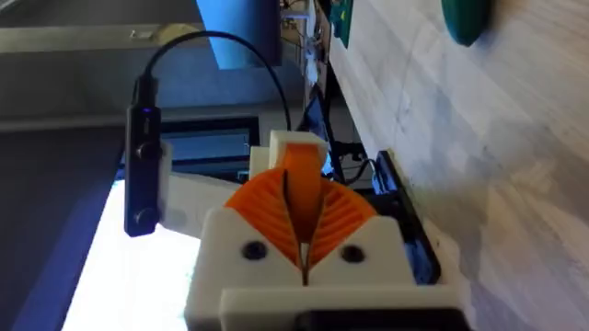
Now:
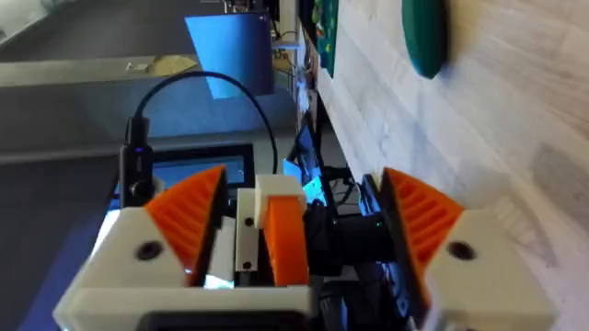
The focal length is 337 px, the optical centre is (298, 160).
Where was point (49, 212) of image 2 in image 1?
[54, 181]
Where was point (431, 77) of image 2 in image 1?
[468, 44]
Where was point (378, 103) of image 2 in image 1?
[399, 74]
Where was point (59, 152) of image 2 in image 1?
[63, 121]
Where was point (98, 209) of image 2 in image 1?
[103, 179]
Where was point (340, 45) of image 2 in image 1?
[358, 12]
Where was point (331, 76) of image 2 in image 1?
[346, 47]
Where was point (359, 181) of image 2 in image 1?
[373, 158]
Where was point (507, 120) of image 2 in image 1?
[562, 92]
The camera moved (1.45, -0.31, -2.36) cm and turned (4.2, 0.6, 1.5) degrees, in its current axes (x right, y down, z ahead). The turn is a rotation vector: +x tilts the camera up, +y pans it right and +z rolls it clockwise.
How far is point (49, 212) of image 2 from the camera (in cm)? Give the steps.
In image 1: (54, 181)
Lens distortion: small
With the camera's turn undone = (54, 181) rotated by (-4.2, -0.6, -1.5) degrees = (48, 213)
Shift in x = 48 − 49 = -1 px, too small to triangulate
Depth by eye ≈ 232.7 cm
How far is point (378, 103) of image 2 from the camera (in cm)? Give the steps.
In image 1: (399, 74)
Lens distortion: small
With the camera's turn undone = (399, 74) rotated by (-4.2, -0.6, -1.5) degrees = (392, 98)
Shift in x = 392 − 378 = 14 px
Pixels from centre = 392 − 298 = 94 px
Depth = (focal length × move right − pixels from centre × move ahead) ÷ shift = (337 × 1.45 − 94 × (-2.36)) ÷ 14 = (488.65 − (-221.84)) ÷ 14 = 710.49 ÷ 14 = 50.7 cm
